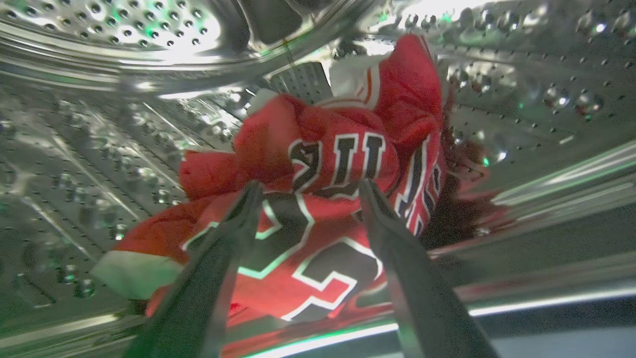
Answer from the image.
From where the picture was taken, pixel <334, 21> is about 12 in away.
